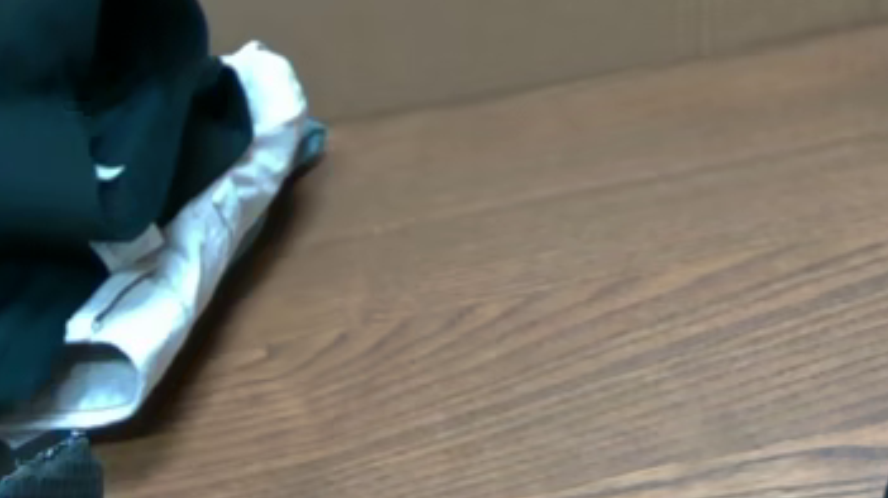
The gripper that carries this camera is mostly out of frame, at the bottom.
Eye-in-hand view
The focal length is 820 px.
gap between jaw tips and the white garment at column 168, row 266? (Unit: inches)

11.5 inches

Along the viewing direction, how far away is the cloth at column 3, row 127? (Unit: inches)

12.6 inches

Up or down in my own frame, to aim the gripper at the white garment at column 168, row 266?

down

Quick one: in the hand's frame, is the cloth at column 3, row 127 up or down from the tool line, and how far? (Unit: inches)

1.8 inches down

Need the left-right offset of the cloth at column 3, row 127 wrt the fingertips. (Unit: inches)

7.7 inches left

